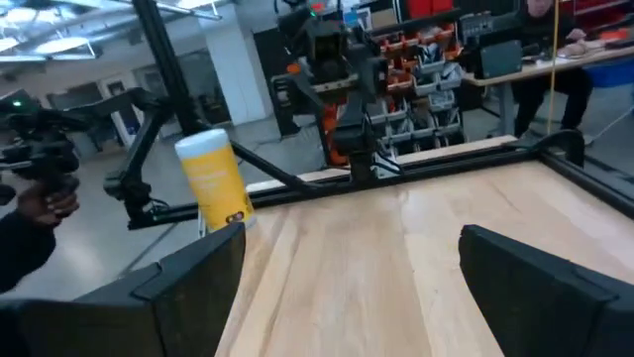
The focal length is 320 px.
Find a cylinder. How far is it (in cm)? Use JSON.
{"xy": [203, 150], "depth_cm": 62.3}
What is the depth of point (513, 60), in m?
1.95
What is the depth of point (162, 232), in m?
2.94
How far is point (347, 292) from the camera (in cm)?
44.2
